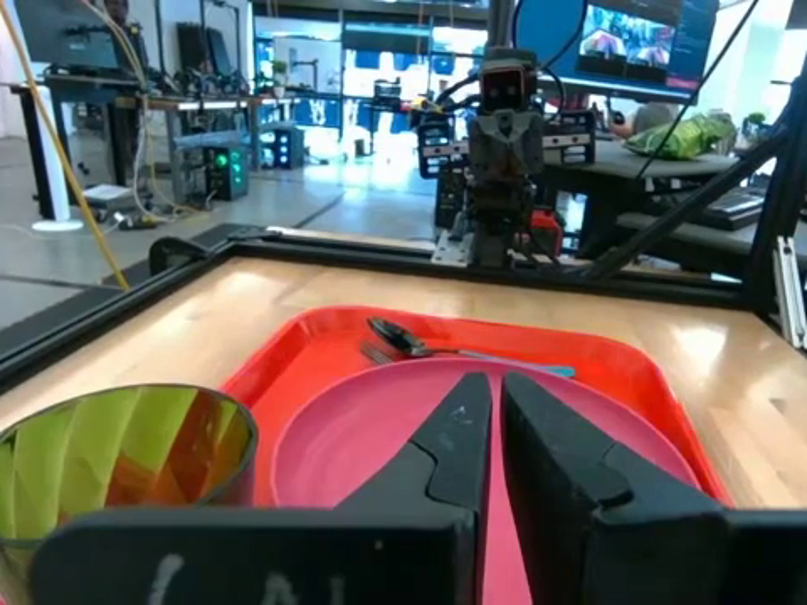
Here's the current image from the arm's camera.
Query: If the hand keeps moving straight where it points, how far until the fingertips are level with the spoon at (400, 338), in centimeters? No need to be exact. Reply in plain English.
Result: The gripper's remaining advance to be level with the spoon at (400, 338) is 40 centimeters.
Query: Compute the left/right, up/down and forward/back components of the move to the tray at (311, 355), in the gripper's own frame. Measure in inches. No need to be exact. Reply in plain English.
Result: In the end effector's own frame, reaching the tray at (311, 355) takes a move of 5 inches left, 6 inches down and 14 inches forward.
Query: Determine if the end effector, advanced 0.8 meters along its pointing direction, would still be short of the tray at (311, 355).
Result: nope
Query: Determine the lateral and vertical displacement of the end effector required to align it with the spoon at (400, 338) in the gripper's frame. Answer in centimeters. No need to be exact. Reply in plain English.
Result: The in-plane displacement from the gripper axis to the spoon at (400, 338) amounts to 5 centimeters left and 16 centimeters down.
